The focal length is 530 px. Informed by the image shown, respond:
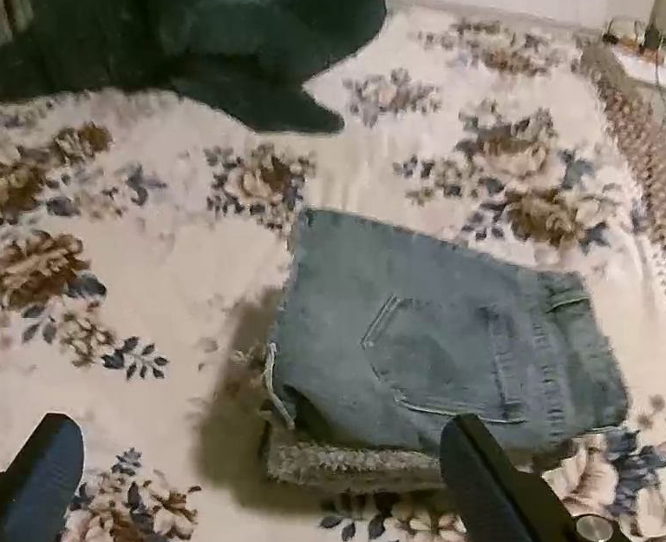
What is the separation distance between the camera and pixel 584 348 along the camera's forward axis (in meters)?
0.452

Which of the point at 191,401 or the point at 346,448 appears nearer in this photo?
the point at 346,448

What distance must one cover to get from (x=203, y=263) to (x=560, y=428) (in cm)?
52.8

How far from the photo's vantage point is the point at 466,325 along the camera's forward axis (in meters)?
0.482

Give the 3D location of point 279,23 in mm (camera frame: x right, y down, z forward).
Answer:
(-100, -521, 1033)

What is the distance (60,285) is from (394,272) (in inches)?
19.52

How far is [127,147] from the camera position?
0.914 meters

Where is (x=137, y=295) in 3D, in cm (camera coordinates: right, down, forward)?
(-26.9, 3.5, 70.0)

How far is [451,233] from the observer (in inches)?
32.27

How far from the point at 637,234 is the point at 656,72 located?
0.928 m

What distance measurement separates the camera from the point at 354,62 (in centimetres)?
119.0

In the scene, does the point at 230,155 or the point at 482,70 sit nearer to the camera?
the point at 230,155

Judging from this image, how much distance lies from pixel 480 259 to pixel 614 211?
502 millimetres

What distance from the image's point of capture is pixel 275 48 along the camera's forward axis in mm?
1003

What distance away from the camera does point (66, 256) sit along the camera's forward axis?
2.427 feet

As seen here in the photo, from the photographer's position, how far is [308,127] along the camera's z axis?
38.62 inches

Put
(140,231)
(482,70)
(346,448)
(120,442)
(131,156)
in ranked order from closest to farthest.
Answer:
(346,448) → (120,442) → (140,231) → (131,156) → (482,70)

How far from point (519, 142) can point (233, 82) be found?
578 mm

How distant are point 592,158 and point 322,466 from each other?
2.790 ft

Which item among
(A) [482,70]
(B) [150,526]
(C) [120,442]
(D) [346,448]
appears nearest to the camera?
(D) [346,448]

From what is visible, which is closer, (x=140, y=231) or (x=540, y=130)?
(x=140, y=231)

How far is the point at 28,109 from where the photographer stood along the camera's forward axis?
100.1 cm

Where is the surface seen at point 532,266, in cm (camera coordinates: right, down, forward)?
(30.6, -0.7, 77.5)
